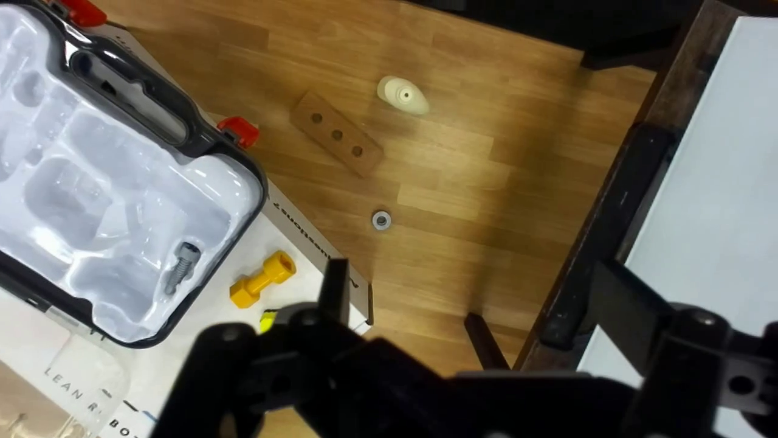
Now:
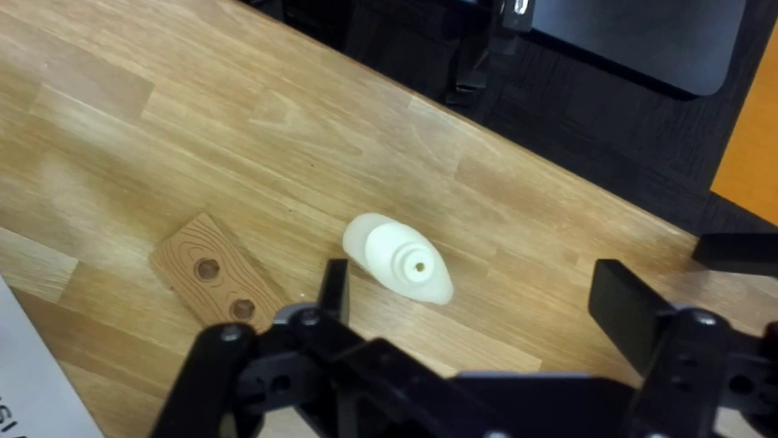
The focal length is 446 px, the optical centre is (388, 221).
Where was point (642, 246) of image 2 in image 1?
[548, 64]
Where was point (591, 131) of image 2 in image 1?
out of view
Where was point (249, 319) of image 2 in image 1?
[341, 139]
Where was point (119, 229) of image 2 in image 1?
[272, 107]
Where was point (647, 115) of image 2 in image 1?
out of view
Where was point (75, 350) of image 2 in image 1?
[268, 166]
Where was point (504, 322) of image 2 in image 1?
[470, 121]
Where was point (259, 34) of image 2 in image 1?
out of view
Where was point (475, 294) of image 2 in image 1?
[452, 109]
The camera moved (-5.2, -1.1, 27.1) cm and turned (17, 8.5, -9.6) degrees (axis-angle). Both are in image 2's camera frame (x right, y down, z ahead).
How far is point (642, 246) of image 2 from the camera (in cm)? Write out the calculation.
Same point in image 1: (548, 64)
Lens distortion: small
Corrected for the turn = (548, 64) rotated by (-17, -8.5, 9.6) degrees = (482, 226)
Disparity in x = 482 - 642 = -160 px
Pixels from centre = 482 - 388 = 94 px
Depth = (focal length * move right - pixels from centre * move ahead) / disparity = (446 * (-5.2) - 94 * 27.1) / (-160) = (-2319.2 - 2547.4) / (-160) = -4866.6 / (-160) = 30.4 cm
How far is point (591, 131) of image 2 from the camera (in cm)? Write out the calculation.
Same point in image 1: out of view, so can't triangulate
Depth ≈ 110.4 cm
